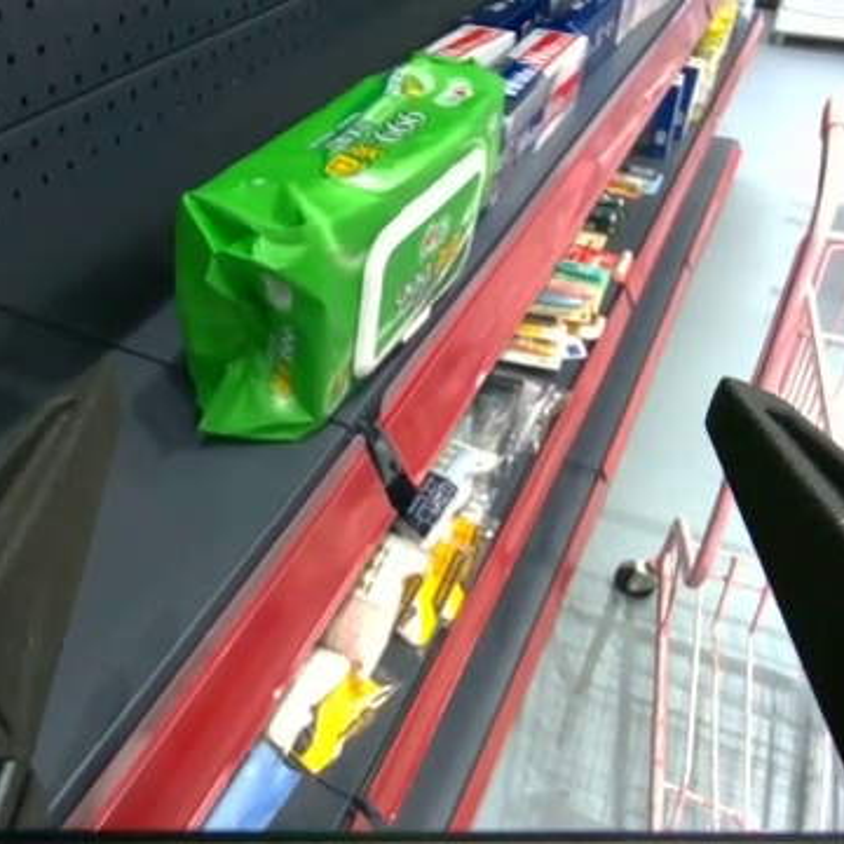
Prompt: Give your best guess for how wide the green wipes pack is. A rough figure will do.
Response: Side to side, the width of the green wipes pack is about 10 cm.

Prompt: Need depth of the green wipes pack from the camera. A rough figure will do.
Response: The green wipes pack lies at roughly 28 cm from the camera.

